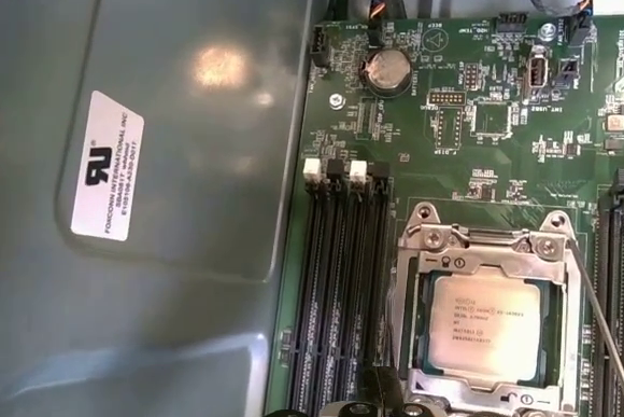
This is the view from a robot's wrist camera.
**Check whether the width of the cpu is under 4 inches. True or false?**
true

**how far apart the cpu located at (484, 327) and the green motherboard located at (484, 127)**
3.5 inches

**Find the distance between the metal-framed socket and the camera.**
7.0 inches

